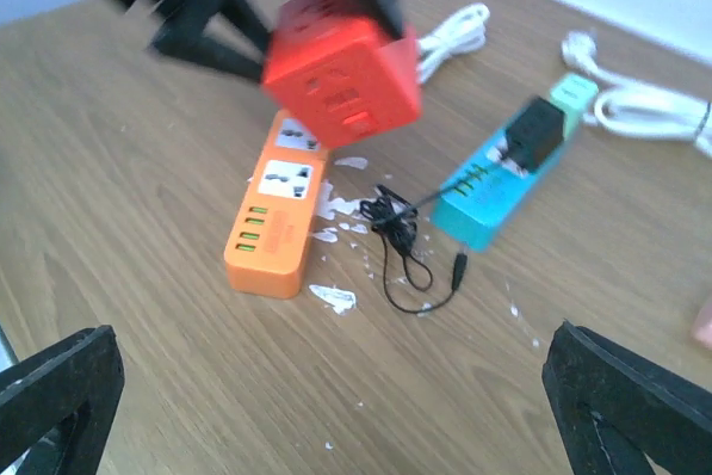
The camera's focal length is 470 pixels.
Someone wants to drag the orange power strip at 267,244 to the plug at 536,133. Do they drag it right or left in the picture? right
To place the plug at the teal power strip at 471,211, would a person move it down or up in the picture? down
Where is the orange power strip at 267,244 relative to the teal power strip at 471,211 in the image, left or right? left
